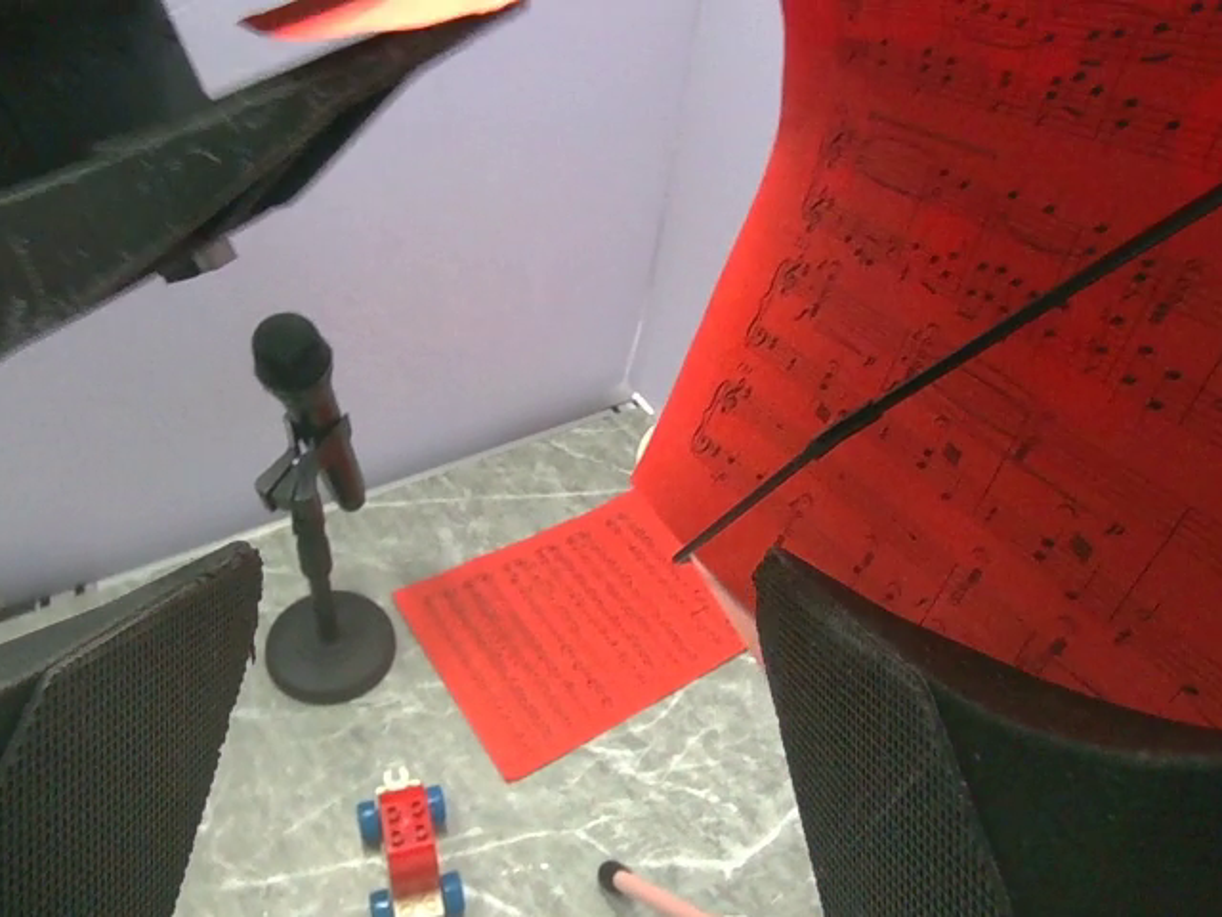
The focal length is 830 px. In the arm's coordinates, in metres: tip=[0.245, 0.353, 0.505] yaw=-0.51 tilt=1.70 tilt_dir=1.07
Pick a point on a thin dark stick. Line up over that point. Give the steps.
Thin dark stick: at (1190, 211)
Spot straight below the gripper: below the picture
Error right in the picture ≈ 0.113 m
Error up in the picture ≈ 0.032 m
Picture right, in the arm's axes = (cos(yaw), sin(yaw)) = (cos(-0.51), sin(-0.51)) = (0.873, -0.488)
Picture up, in the arm's axes = (-sin(yaw), cos(yaw)) = (0.488, 0.873)
Move = error right × picture right + error up × picture up = 0.113 × (0.873, -0.488) + 0.032 × (0.488, 0.873) = (0.114, -0.027) m
New position = tip + move = (0.245, 0.353) + (0.114, -0.027) = (0.359, 0.326) m
Distance to move = √(0.114² + (-0.027)²) = 0.117 m
Already lined up (within 0.02 m)? 0.117 ≥ 0.02, so no
